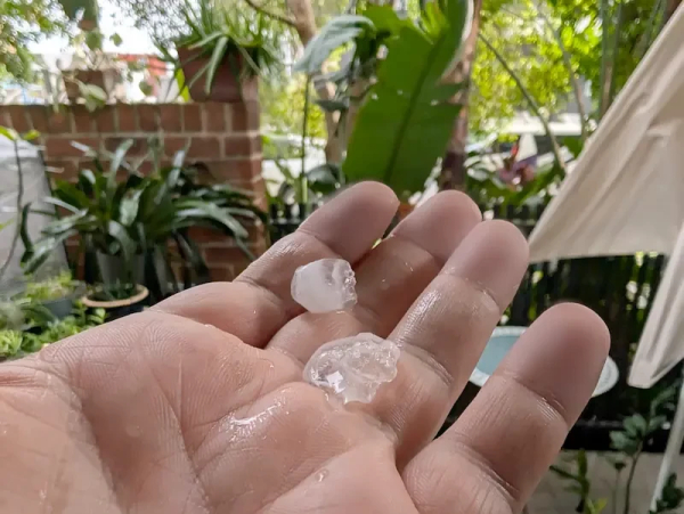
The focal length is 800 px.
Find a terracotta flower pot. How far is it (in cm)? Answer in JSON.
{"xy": [221, 80], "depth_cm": 256.9}
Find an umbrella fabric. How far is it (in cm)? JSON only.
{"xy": [633, 197], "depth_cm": 159.5}
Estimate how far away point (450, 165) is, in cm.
210.0
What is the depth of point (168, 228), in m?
2.251
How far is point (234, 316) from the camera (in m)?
1.474
